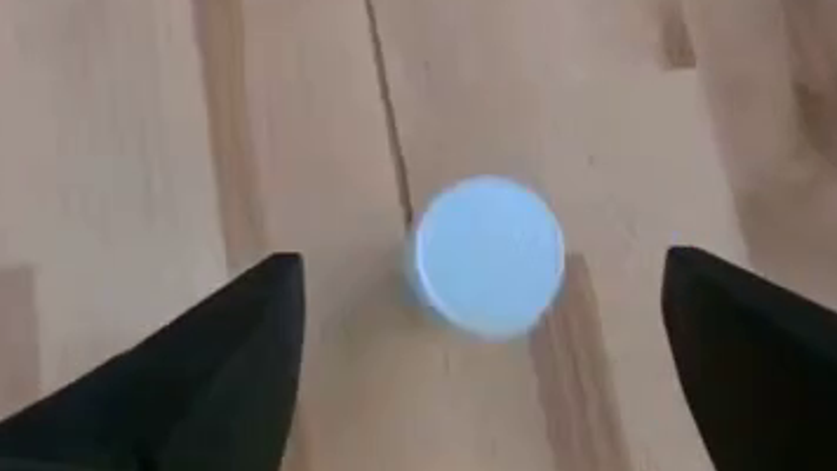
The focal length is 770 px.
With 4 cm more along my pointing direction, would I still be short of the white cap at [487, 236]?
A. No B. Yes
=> A
